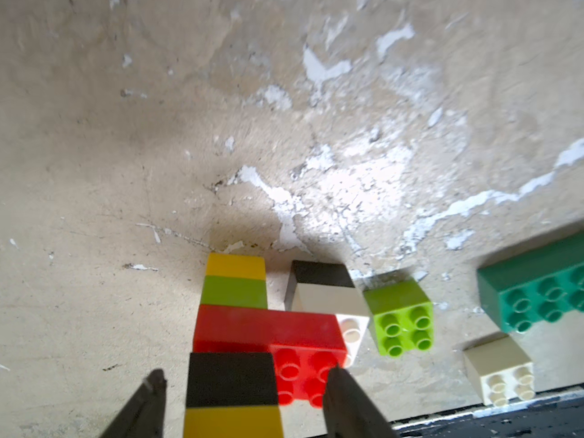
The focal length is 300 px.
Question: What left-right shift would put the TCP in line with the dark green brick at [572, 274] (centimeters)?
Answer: right: 16.8 cm

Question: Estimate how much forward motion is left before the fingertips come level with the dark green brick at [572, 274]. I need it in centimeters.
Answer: approximately 6.6 cm

